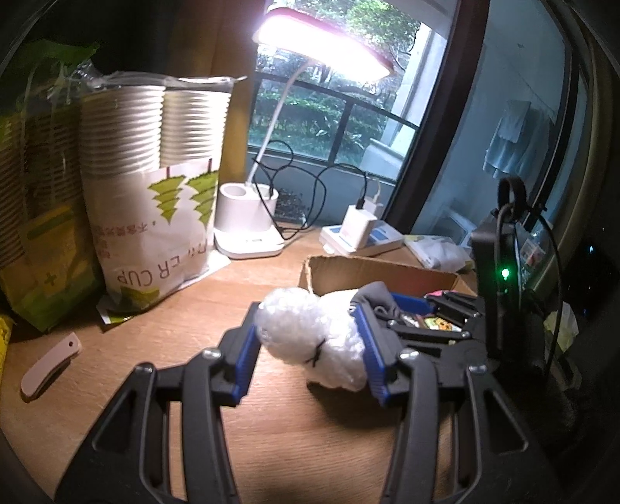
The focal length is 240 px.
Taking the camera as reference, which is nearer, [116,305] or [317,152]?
[116,305]

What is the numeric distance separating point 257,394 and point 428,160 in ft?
1.90

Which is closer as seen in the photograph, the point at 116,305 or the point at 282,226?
the point at 116,305

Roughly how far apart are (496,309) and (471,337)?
44 millimetres

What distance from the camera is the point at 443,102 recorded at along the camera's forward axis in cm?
41.9

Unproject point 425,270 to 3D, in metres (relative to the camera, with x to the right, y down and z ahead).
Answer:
(0.165, 0.029, 0.303)

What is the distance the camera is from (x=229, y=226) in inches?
13.08

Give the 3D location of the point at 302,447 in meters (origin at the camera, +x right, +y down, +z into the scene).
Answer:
(-0.004, 0.162, 0.145)

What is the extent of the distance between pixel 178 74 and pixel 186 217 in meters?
0.19

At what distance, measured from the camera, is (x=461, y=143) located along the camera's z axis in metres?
1.82

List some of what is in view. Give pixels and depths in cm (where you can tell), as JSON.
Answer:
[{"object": "pale handle", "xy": [50, 365]}, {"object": "green bag", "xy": [39, 213]}, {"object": "cardboard box", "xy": [349, 268], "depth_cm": 27.6}]

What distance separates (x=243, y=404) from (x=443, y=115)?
25.30 inches

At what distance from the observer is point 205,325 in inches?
8.59

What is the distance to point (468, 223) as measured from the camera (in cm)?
190.2

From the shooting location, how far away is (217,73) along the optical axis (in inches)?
8.99

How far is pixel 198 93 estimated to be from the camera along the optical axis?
0.487 feet

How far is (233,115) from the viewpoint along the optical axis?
281mm

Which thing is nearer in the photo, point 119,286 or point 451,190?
point 119,286
